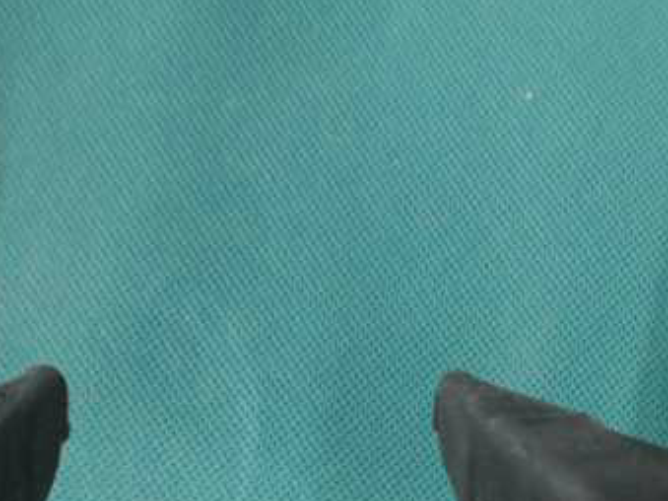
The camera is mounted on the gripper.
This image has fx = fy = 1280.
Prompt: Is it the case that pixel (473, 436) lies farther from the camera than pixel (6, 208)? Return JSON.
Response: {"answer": false}

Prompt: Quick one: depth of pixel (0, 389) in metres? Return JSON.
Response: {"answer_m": 0.138}

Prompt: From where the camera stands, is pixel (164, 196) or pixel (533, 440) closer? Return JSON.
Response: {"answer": "pixel (533, 440)"}

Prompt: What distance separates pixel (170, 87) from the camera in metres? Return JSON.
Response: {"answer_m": 0.249}

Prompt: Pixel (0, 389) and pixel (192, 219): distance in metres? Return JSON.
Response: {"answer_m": 0.108}

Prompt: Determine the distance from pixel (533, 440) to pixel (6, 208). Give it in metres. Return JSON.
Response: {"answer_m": 0.144}

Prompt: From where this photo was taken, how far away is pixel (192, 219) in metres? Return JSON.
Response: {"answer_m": 0.243}

